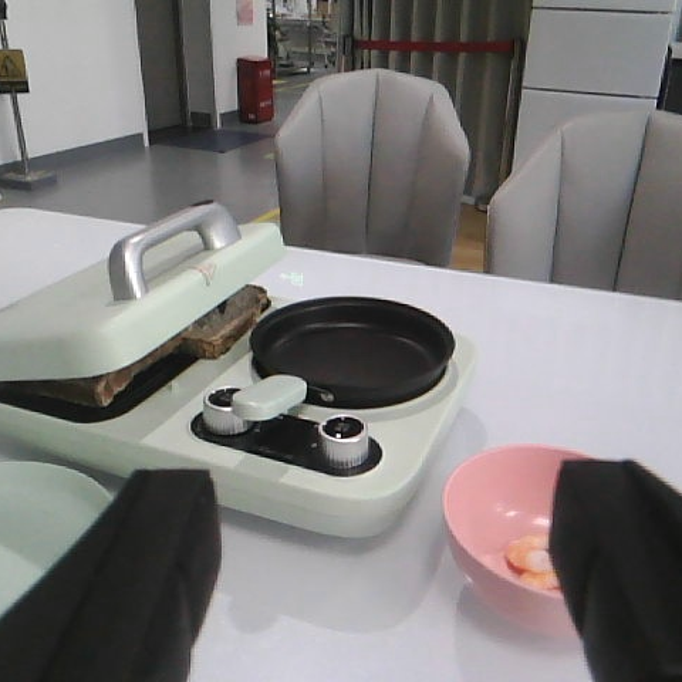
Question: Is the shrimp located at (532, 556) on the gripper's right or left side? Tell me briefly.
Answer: For alignment with the shrimp located at (532, 556), the direction of travel is right.

